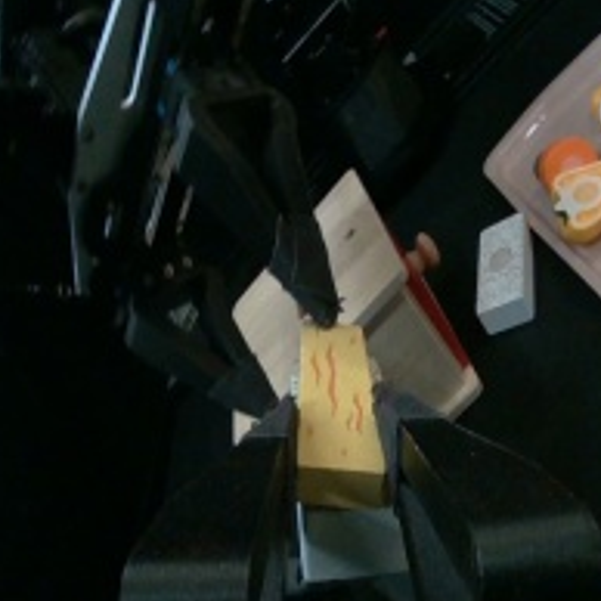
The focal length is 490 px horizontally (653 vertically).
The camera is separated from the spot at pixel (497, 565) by 6.8cm.
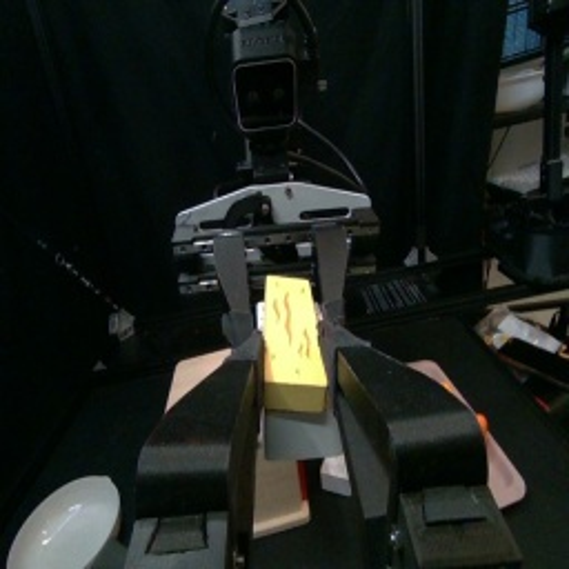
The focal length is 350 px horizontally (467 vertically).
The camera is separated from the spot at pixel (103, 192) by 83.2cm.
